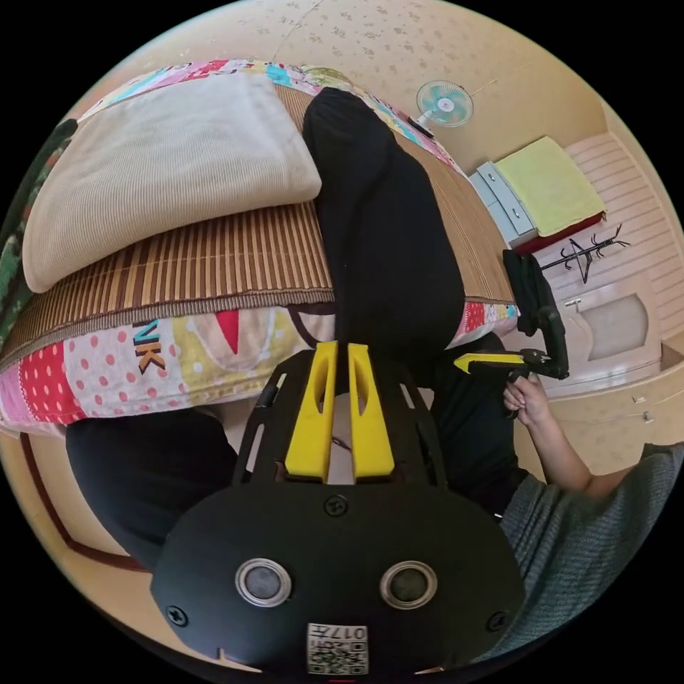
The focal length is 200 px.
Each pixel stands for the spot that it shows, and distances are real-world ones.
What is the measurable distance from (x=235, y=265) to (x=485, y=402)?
495 mm

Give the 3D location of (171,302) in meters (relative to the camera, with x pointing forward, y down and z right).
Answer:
(0.124, -0.032, -0.133)

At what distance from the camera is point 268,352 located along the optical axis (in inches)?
6.83

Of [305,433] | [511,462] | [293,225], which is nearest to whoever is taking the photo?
[305,433]

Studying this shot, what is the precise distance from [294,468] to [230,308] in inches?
5.34

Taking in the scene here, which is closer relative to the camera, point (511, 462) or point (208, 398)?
point (208, 398)

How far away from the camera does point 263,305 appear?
163 mm

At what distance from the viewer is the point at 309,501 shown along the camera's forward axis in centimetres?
4.5

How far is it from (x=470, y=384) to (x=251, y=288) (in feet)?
1.54

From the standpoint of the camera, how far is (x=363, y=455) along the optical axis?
0.06 metres

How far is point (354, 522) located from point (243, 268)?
0.613ft

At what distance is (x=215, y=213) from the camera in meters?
0.13

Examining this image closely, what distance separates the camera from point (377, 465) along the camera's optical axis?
60mm

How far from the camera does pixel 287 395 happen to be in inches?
3.35

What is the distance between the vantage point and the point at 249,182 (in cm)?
13.2

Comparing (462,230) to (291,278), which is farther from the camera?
(462,230)

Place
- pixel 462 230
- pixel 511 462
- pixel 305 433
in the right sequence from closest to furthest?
pixel 305 433
pixel 511 462
pixel 462 230

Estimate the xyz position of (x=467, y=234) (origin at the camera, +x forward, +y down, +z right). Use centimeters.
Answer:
(50.0, -33.3, 38.2)

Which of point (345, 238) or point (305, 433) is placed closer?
point (305, 433)

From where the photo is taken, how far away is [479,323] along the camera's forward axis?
413 mm

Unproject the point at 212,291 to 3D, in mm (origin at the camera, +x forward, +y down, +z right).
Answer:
(144, -42, -106)

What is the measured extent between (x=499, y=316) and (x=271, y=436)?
0.65 m

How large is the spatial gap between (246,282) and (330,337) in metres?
0.10
